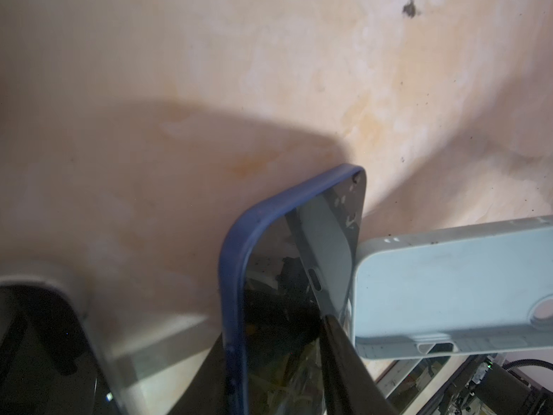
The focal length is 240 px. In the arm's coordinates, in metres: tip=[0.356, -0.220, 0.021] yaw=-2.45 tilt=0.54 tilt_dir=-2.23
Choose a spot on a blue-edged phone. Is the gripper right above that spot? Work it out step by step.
Blue-edged phone: pixel (269, 364)
Spot straight below the gripper: (279, 332)
Error right in the picture ~ -0.011 m
Error up in the picture ~ 0.004 m
Picture right, in the arm's axes = (cos(yaw), sin(yaw)) = (cos(-2.45), sin(-2.45)) = (-0.770, -0.638)
Picture up, in the arm's axes = (-sin(yaw), cos(yaw)) = (0.638, -0.770)
Move = error right * picture right + error up * picture up = -0.011 * (-0.770, -0.638) + 0.004 * (0.638, -0.770) = (0.011, 0.004) m
New position = tip + move = (0.356, -0.220) + (0.011, 0.004) = (0.367, -0.216) m
Length of the move = sqrt(0.011**2 + 0.004**2) = 0.012 m
Lined up (within 0.02 m)? 0.012 < 0.02, so yes
